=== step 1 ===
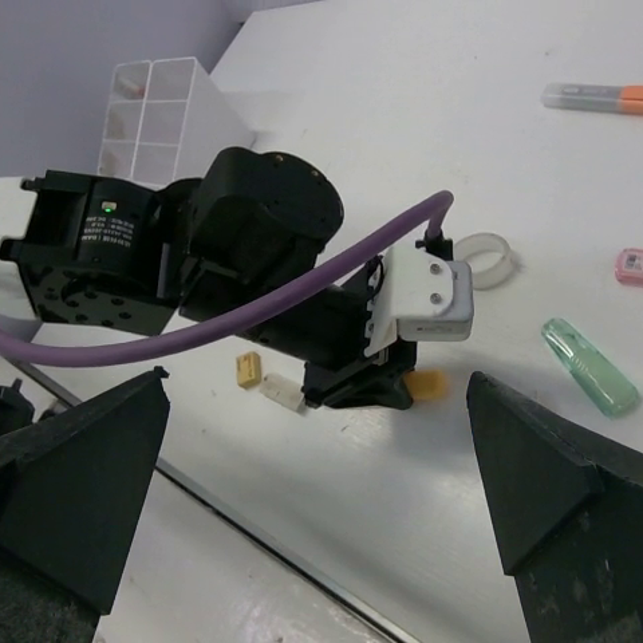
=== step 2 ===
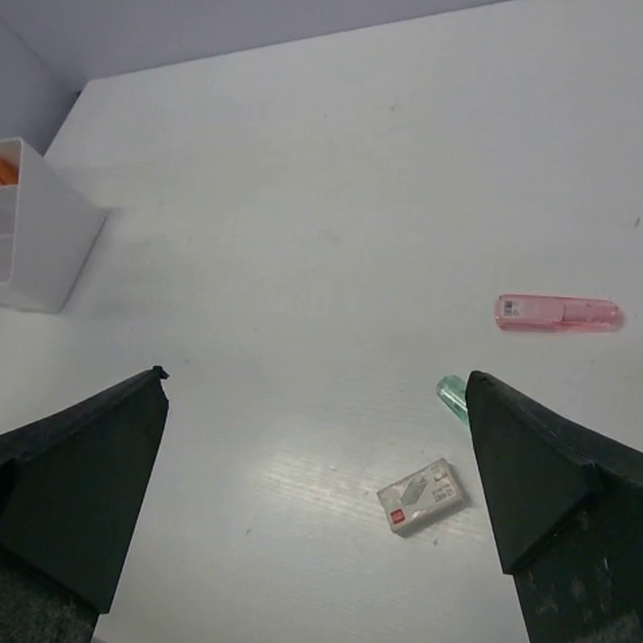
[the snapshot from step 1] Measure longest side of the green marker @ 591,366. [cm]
8.5
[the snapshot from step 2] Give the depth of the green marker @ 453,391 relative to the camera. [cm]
38.6
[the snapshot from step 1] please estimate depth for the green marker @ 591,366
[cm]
37.1
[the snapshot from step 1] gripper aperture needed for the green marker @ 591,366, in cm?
2.7
